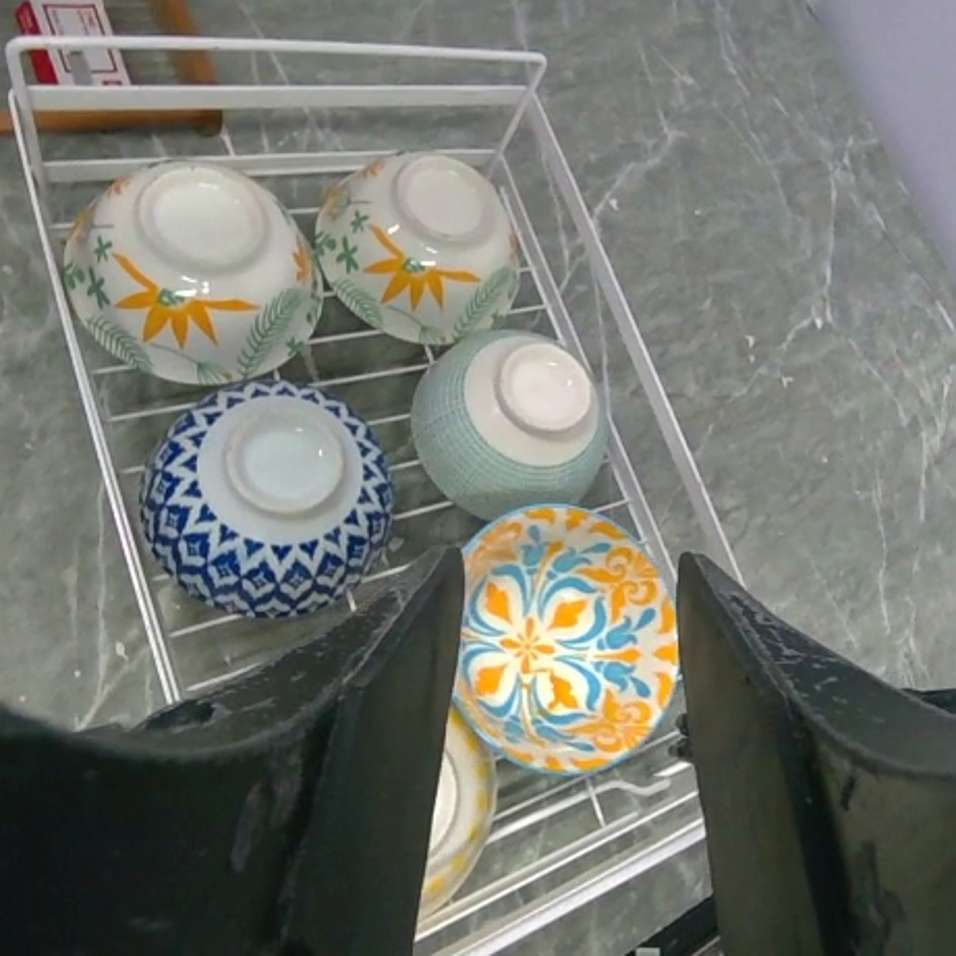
In camera coordinates, the blue-and-white bowl at 268,494 has a depth of 34 cm.
From the image, the width of the blue-and-white bowl at 268,494 is estimated at 11 cm.
By my estimate, the orange-and-blue bowl at 567,645 is 39 cm from the camera.
